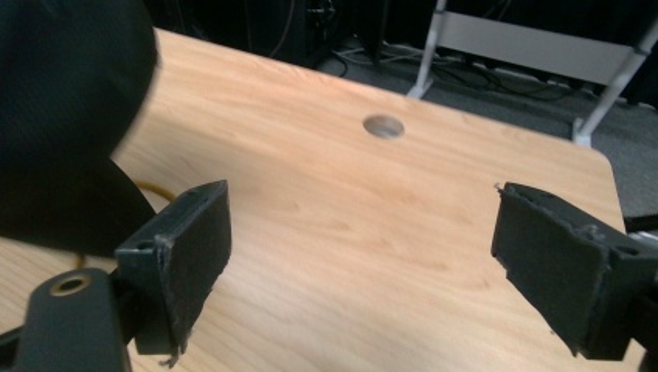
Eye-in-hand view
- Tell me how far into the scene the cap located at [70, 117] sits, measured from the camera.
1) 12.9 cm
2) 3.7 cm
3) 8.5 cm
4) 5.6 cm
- 1) 12.9 cm
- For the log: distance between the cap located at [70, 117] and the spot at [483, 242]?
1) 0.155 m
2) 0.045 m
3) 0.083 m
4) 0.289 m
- 4) 0.289 m
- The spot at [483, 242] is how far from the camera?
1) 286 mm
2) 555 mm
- 1) 286 mm
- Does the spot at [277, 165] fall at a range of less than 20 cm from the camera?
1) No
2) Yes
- 1) No
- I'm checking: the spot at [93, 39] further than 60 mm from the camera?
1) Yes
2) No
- 1) Yes
